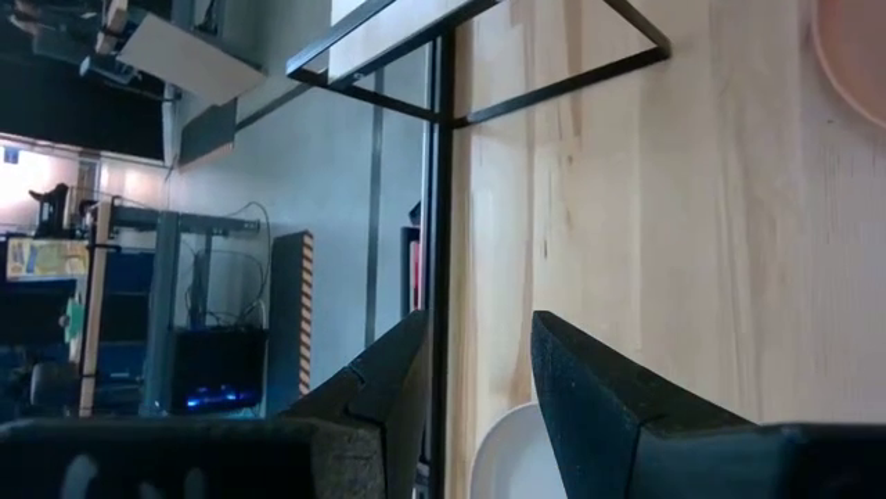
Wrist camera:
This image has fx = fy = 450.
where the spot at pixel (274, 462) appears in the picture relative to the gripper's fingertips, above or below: Below
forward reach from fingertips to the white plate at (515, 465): 18.8 cm
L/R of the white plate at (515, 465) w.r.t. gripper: Right
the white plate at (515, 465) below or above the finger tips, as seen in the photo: Below
